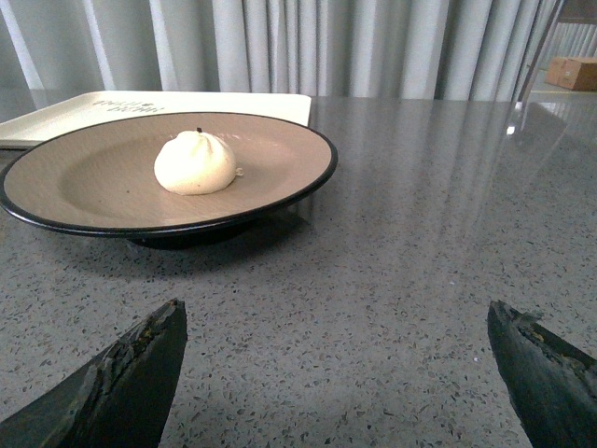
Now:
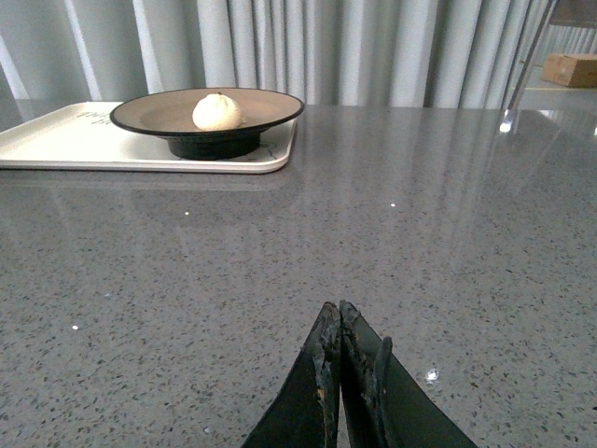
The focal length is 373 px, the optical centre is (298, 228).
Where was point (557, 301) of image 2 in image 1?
[580, 268]
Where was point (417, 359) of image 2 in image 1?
[446, 317]
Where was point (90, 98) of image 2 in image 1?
[105, 88]
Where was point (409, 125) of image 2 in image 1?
[421, 115]
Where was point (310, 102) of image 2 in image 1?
[321, 93]
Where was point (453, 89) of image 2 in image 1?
[464, 81]
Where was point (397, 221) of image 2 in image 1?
[417, 198]
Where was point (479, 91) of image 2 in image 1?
[490, 84]
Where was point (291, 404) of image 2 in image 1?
on the gripper
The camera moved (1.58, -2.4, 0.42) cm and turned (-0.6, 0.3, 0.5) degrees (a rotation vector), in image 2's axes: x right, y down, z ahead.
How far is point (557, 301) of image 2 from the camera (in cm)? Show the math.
Same point in image 1: (580, 268)
Lens distortion: small
Without the rotation = (580, 268) rotated by (0.6, -0.3, -0.5) degrees = (577, 261)
Disparity in y = 261 − 301 = -40 px
Pixels from centre = 261 − 228 = 33 px
Depth = (focal length × move down − pixels from centre × move ahead) / disparity = (373 × (-2.4) − 33 × 0.42) / (-40) = (-895.2 − 13.86) / (-40) = -909.06 / (-40) = 22.7 cm
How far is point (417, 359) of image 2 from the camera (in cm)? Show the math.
Same point in image 1: (446, 317)
Lens distortion: small
Without the rotation = (446, 317) rotated by (0.6, -0.3, -0.5) degrees = (444, 311)
Disparity in y = 311 − 359 = -48 px
Pixels from centre = 311 − 228 = 83 px
Depth = (focal length × move down − pixels from centre × move ahead) / disparity = (373 × (-2.4) − 83 × 0.42) / (-48) = (-895.2 − 34.86) / (-48) = -930.06 / (-48) = 19.4 cm
